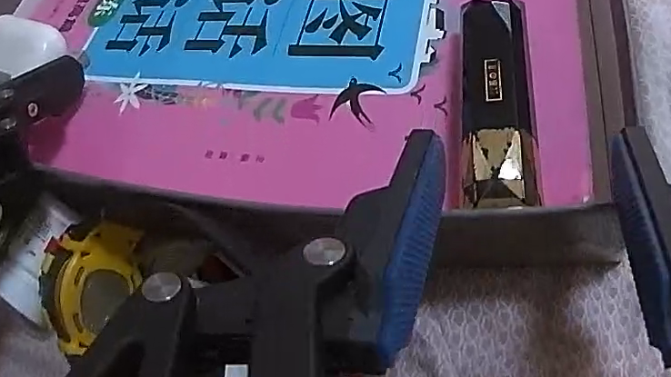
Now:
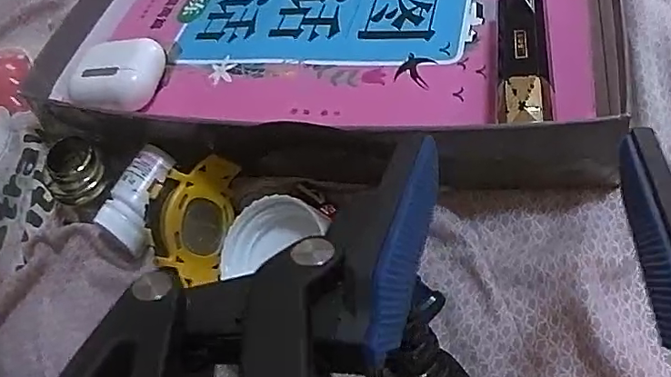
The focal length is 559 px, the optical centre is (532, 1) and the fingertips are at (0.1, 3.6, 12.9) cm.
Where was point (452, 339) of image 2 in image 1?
out of view
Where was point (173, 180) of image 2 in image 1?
[65, 250]
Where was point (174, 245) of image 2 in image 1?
[74, 329]
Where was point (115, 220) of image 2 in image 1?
[14, 287]
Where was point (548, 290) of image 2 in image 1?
out of view
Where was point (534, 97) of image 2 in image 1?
[511, 160]
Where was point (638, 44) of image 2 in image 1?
[646, 75]
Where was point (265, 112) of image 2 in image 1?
[177, 154]
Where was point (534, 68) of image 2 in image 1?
[510, 116]
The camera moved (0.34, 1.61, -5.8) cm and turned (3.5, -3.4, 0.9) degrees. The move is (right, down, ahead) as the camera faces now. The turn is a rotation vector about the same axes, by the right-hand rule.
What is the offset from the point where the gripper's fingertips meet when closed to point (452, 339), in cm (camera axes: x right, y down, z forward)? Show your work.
Same point in image 1: out of view, so can't triangulate
Depth ≈ 15.9 cm
Right of the camera ≈ -2.7 cm
Down from the camera ≈ 11.2 cm
From the fingertips = (right, down, depth) − fingertips = (-2.7, 11.2, 15.9) − (0.1, 3.6, 12.9) = (-2.8, 7.6, 3.0) cm
If I closed now, would that point be between the fingertips? no
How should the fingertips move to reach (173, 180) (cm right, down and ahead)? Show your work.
Same point in image 1: (65, 250)
Lens distortion: too large to triangulate
Depth ≈ 17.4 cm
Right of the camera ≈ -13.8 cm
Down from the camera ≈ 6.9 cm
From the fingertips = (right, down, depth) − fingertips = (-13.8, 6.9, 17.4) − (0.1, 3.6, 12.9) = (-13.9, 3.3, 4.5) cm
If I closed now, would that point be between the fingertips? no
